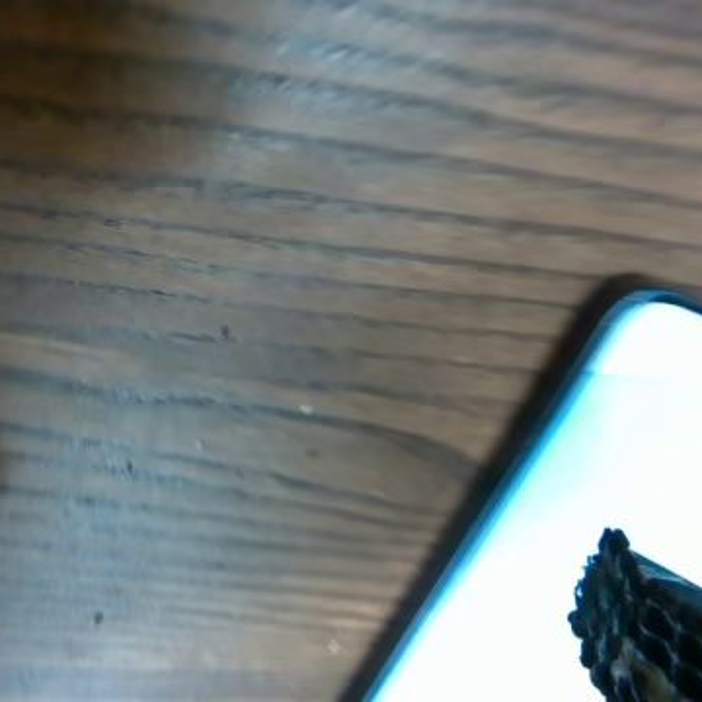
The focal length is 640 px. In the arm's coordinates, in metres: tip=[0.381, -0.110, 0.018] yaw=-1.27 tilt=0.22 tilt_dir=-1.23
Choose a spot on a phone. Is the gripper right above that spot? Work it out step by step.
Phone: at (695, 420)
Spot straight below the gripper: (259, 483)
Error right in the picture ≈ 0.083 m
Error up in the picture ≈ 0.009 m
Picture right, in the arm's axes = (cos(yaw), sin(yaw)) = (cos(-1.27), sin(-1.27)) = (0.296, -0.955)
Picture up, in the arm's axes = (-sin(yaw), cos(yaw)) = (0.955, 0.296)
Move = error right × picture right + error up × picture up = 0.083 × (0.296, -0.955) + 0.009 × (0.955, 0.296) = (0.033, -0.077) m
New position = tip + move = (0.381, -0.110) + (0.033, -0.077) = (0.414, -0.187) m
Distance to move = √(0.033² + (-0.077)²) = 0.084 m
Lined up (within 0.02 m)? 0.084 ≥ 0.02, so no
